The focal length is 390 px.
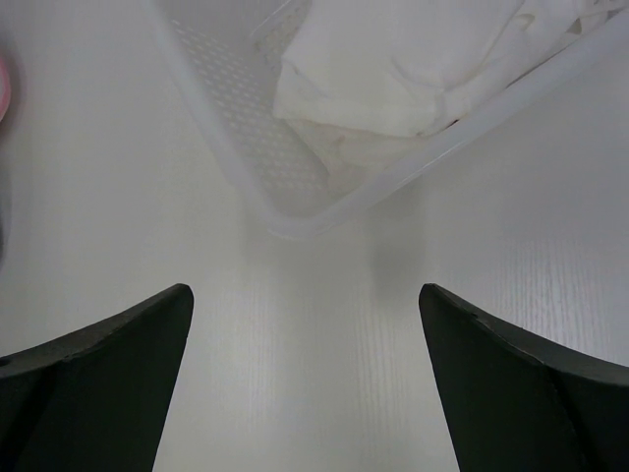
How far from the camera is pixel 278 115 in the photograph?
0.32 metres

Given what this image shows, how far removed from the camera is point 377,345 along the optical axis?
0.32m

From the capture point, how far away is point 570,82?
0.932ft

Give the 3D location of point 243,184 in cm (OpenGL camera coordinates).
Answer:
(-4.7, 3.6, -25.5)

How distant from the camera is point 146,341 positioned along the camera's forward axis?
108 millimetres

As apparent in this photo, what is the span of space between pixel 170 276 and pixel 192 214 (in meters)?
0.07

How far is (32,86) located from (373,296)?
0.49 metres

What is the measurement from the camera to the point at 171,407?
1.270ft

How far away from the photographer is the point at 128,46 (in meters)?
0.43

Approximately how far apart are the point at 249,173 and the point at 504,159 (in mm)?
196

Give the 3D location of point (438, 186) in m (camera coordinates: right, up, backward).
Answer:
(0.101, 0.043, -0.312)

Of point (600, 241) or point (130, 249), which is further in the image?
point (130, 249)

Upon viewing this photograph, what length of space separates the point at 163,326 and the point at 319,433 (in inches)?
10.37

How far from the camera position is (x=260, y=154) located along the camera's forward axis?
278mm

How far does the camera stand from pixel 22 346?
0.46 m

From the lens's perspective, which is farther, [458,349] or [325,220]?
[325,220]

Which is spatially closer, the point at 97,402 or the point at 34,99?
the point at 97,402

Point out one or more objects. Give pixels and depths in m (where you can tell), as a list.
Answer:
- clear basket (295, 221)
- white cloth (393, 79): 0.258 m
